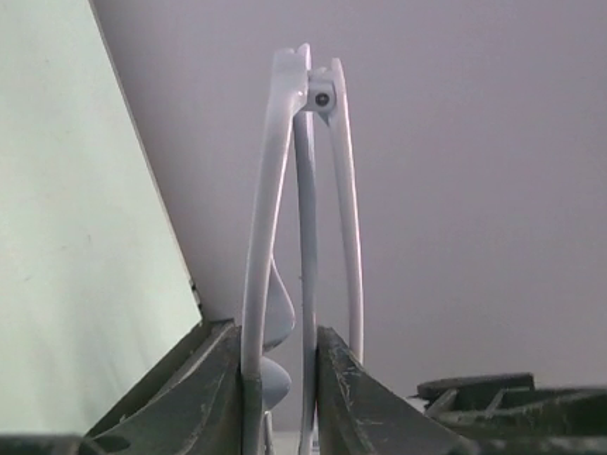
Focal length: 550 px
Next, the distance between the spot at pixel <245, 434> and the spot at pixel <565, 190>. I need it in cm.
approximately 67.4 centimeters
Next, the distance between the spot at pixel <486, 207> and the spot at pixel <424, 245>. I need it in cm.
approximately 9.4 centimeters
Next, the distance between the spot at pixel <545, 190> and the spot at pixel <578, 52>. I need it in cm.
approximately 16.4 centimeters
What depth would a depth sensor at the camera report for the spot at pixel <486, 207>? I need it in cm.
approximately 72.5 centimeters
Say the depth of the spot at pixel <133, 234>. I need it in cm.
approximately 67.7 centimeters
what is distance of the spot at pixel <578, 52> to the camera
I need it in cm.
approximately 65.8 centimeters
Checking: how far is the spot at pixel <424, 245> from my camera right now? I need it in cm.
approximately 75.4 centimeters
